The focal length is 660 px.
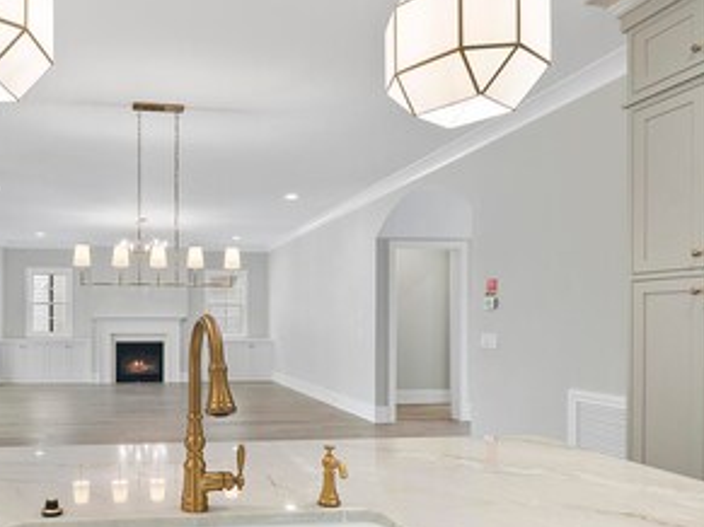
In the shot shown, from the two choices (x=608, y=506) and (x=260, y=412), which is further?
(x=260, y=412)

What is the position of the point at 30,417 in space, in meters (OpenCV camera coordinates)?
(-3.86, 1.84, 7.19)

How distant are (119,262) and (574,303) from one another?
12.3 ft

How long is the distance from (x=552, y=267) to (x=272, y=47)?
2458 mm

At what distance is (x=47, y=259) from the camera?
11.3m

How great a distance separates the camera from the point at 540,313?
5.05 m

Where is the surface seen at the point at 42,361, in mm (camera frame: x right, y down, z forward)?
(-5619, 1761, 10979)

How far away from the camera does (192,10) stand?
326 cm

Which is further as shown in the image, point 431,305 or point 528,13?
point 431,305

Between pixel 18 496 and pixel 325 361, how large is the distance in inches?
334

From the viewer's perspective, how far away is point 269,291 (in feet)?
41.8

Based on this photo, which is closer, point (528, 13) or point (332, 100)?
point (528, 13)

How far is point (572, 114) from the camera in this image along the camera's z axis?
4.84 metres

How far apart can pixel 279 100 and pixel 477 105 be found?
309cm

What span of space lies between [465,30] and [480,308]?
443cm

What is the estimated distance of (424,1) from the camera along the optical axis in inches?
65.0

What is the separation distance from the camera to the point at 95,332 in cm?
1143

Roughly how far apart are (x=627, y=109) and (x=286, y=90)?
6.49ft

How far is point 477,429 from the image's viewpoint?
5682mm

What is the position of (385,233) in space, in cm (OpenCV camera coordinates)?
(30, -32, 789)

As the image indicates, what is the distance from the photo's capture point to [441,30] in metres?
1.62

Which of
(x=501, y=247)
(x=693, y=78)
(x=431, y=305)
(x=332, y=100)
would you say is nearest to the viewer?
(x=693, y=78)

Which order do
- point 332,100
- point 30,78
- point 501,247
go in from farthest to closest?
point 501,247
point 332,100
point 30,78
